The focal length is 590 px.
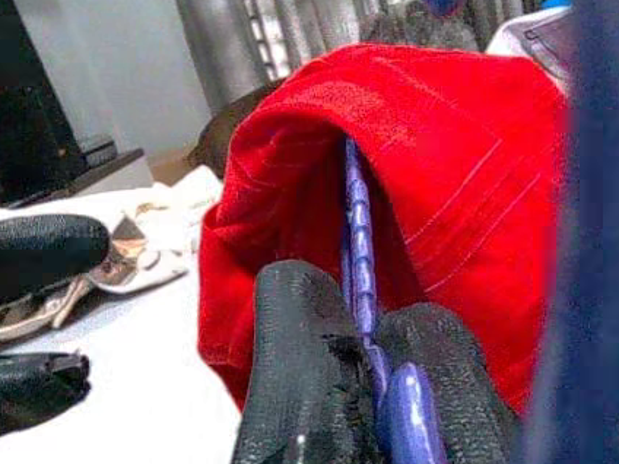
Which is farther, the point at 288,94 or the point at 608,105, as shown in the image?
the point at 288,94

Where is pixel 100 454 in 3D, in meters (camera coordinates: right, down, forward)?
(-0.131, 0.139, 0.359)

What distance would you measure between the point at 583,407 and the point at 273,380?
0.033m

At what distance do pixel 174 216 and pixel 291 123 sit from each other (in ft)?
2.101

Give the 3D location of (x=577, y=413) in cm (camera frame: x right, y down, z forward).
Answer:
(2.5, 1.7, 5.4)

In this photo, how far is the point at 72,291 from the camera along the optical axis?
24.22 inches

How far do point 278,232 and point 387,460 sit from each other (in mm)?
136

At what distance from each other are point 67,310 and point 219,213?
468 mm

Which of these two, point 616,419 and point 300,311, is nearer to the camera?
point 616,419

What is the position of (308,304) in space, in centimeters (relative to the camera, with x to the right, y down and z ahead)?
(0.0, 1.1, 8.6)

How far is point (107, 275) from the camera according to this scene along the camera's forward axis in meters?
0.622

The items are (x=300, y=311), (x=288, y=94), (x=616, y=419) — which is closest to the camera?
(x=616, y=419)

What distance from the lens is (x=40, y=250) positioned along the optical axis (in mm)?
166

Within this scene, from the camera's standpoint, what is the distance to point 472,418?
6.1 centimetres

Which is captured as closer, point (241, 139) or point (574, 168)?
point (574, 168)

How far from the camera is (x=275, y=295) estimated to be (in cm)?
8.7

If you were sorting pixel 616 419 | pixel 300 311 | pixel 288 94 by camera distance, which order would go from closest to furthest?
pixel 616 419, pixel 300 311, pixel 288 94

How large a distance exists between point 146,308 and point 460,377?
0.519 metres

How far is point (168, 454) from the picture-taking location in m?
0.338

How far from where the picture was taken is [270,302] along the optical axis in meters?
0.086

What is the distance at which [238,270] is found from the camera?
0.666 feet

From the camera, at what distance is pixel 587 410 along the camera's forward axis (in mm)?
53
